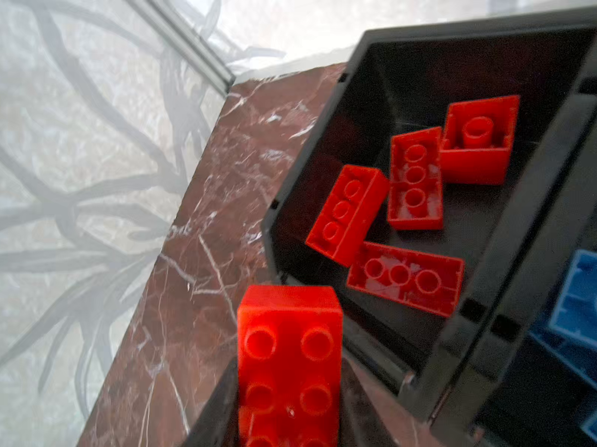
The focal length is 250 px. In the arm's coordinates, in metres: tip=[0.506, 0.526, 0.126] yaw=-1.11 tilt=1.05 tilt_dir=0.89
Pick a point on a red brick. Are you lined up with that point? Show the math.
Red brick: pixel (288, 348)
Going straight down, the gripper lands at: (359, 363)
Error right in the picture ~ 0.015 m, ignoring height (the point only appears left of the landing spot because of the viewpoint)
Error up in the picture ~ 0.006 m
Picture right, in the arm's axes = (cos(yaw), sin(yaw)) = (cos(-1.11), sin(-1.11)) = (0.445, -0.896)
Picture up, in the arm's axes = (-sin(yaw), cos(yaw)) = (0.896, 0.445)
Move = error right * picture right + error up * picture up = 0.015 * (0.445, -0.896) + 0.006 * (0.896, 0.445) = (0.012, -0.011) m
New position = tip + move = (0.506, 0.526) + (0.012, -0.011) = (0.518, 0.515) m
Length of the move = sqrt(0.012**2 + (-0.011)**2) = 0.016 m
Lined up (within 0.02 m)? 0.016 < 0.02, so yes
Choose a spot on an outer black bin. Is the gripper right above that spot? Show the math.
Outer black bin: pixel (459, 62)
Going straight down, the gripper lands at: (359, 363)
Error right in the picture ~ 0.088 m
Error up in the picture ~ 0.142 m
Picture right, in the arm's axes = (cos(yaw), sin(yaw)) = (cos(-1.11), sin(-1.11)) = (0.445, -0.896)
Picture up, in the arm's axes = (-sin(yaw), cos(yaw)) = (0.896, 0.445)
Move = error right * picture right + error up * picture up = 0.088 * (0.445, -0.896) + 0.142 * (0.896, 0.445) = (0.166, -0.016) m
New position = tip + move = (0.506, 0.526) + (0.166, -0.016) = (0.672, 0.510) m
Length of the move = sqrt(0.166**2 + (-0.016)**2) = 0.167 m
Lined up (within 0.02 m)? 0.167 >= 0.02, so no
